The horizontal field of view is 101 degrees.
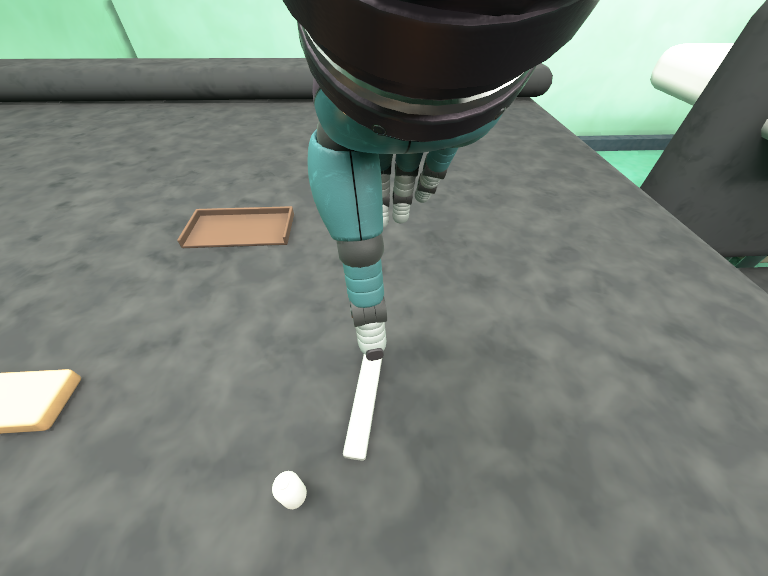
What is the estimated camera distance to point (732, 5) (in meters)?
2.198

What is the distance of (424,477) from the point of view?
29.4 cm

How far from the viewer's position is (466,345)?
1.292 ft

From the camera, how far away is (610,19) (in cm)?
220.9

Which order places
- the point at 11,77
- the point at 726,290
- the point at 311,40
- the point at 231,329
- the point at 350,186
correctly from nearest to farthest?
the point at 311,40, the point at 350,186, the point at 231,329, the point at 726,290, the point at 11,77

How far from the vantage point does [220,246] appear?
0.516 meters

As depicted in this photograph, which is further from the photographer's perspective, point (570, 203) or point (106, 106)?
point (106, 106)

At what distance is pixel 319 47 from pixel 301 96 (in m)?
1.124

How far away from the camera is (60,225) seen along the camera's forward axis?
554 mm

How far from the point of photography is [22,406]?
1.029 ft

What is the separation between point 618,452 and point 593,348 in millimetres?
123

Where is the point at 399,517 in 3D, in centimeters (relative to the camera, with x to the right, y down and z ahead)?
(1.3, 19.8, 27.3)

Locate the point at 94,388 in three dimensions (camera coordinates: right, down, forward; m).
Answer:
(-0.320, 0.111, 0.350)

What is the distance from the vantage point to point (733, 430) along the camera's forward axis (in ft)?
1.071

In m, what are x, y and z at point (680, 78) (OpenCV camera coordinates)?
(0.698, -0.493, 0.746)

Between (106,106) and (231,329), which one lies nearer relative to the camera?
(231,329)

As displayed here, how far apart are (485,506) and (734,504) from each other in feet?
0.731

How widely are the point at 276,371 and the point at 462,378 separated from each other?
0.215 metres

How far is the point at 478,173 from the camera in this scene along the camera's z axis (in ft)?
2.300

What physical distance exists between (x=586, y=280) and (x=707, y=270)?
20.1 cm

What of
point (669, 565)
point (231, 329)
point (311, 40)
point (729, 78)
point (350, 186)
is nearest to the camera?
point (311, 40)

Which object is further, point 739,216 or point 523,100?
point 523,100

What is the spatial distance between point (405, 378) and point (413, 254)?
0.218m
